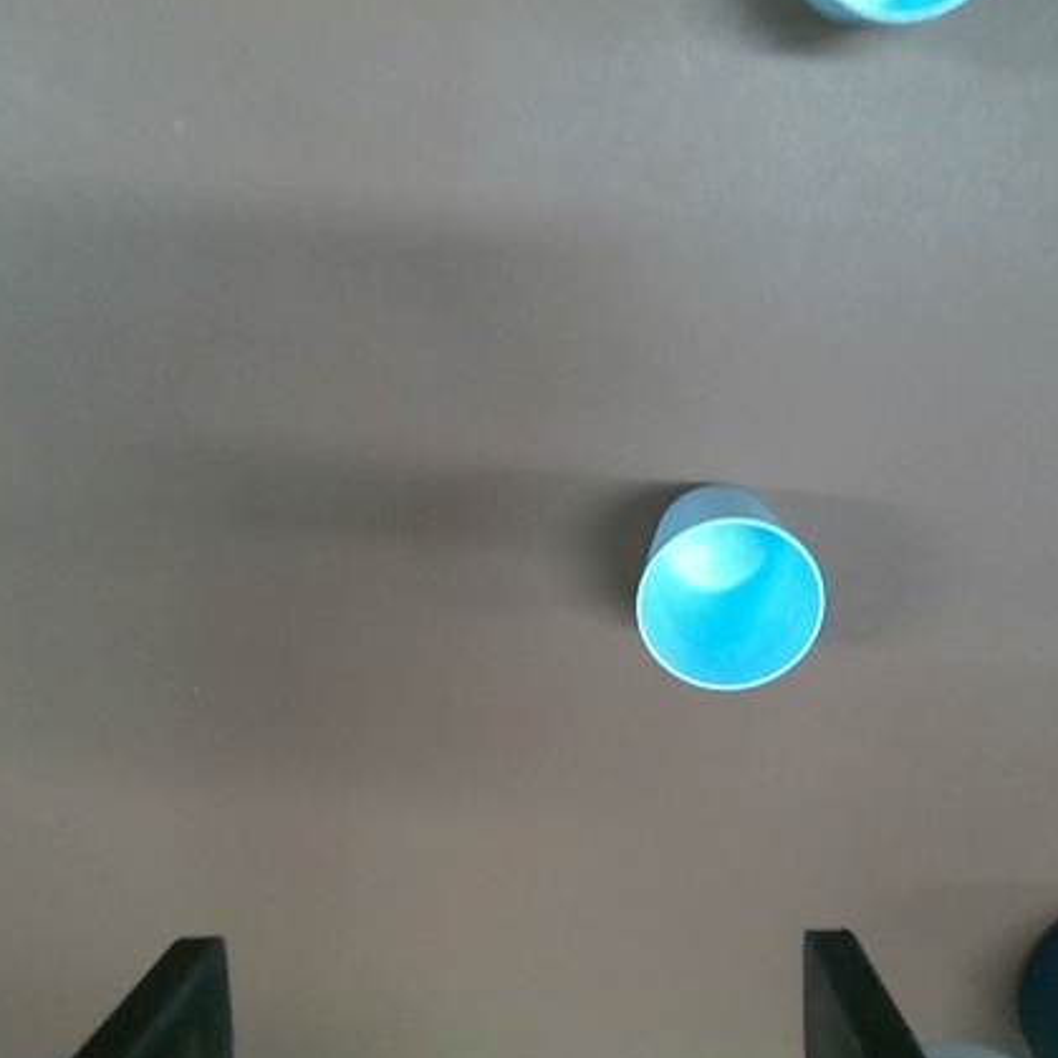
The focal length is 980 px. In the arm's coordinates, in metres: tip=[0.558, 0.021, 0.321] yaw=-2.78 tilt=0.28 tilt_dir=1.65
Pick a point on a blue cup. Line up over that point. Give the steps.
Blue cup: pixel (733, 587)
Where the gripper would land: (606, 460)
Gap right in the image ≈ 0.063 m
Gap up in the image ≈ -0.062 m
Image right, in the arm's axes = (cos(yaw), sin(yaw)) = (cos(-2.78), sin(-2.78)) = (-0.935, -0.354)
Image up, in the arm's axes = (-sin(yaw), cos(yaw)) = (0.354, -0.935)
Move = gap right · image right + gap up · image up = 0.063 · (-0.935, -0.354) + (-0.062) · (0.354, -0.935) = (-0.081, 0.036) m
Goal = tip + move = (0.558, 0.021) + (-0.081, 0.036) = (0.477, 0.057) m
Distance to move = √((-0.081)² + 0.036²) = 0.089 m
Lined up already (within 0.02 m)? 0.089 ≥ 0.02, so no
